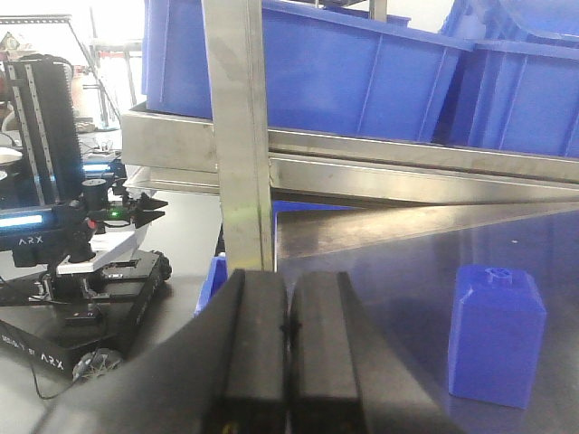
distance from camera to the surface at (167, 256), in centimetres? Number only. 207.0
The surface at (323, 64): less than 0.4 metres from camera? No.
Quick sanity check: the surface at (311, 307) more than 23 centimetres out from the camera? No.
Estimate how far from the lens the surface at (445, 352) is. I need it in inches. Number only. 12.8
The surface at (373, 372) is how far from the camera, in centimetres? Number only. 7.4
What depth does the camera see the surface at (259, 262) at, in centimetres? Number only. 55.2
